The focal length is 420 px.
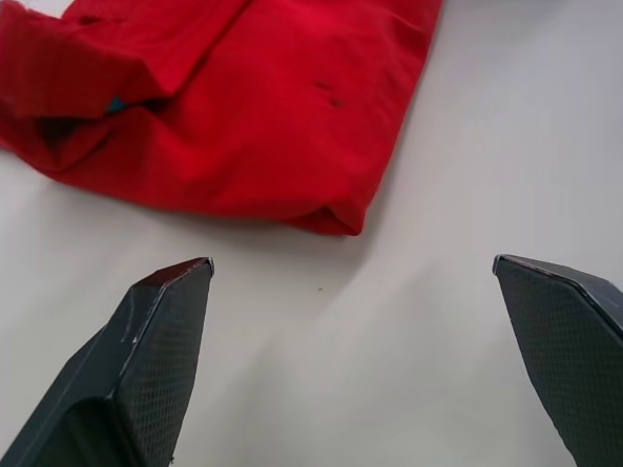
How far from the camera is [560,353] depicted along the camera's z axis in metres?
0.07

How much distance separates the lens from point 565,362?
0.07 meters

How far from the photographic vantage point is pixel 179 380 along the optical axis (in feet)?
0.24

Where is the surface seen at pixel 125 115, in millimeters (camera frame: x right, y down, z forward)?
(-76, -48, 168)

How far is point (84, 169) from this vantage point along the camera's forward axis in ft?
0.56

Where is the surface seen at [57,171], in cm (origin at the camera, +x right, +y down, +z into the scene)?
(-10.8, -2.6, 17.3)

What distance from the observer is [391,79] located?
161 mm

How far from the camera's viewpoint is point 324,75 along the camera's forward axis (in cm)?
15.8

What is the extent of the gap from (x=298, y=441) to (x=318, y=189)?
0.07 m

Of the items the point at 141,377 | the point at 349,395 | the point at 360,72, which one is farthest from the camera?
the point at 360,72

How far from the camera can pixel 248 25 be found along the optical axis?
189mm

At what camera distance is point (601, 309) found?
63mm

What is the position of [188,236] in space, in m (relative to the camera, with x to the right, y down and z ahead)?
(-0.045, 0.001, 0.152)

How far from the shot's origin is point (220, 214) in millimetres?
144

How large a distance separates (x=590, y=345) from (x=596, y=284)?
1.0 cm

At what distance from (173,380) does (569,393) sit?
7.0 centimetres

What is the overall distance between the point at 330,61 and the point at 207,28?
7.0cm

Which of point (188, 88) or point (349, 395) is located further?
point (188, 88)

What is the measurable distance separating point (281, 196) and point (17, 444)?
0.305 feet

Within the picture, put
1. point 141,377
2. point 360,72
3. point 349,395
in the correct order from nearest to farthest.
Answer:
1. point 141,377
2. point 349,395
3. point 360,72

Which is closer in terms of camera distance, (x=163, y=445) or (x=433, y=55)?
(x=163, y=445)

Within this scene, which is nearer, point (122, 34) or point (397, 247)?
point (397, 247)
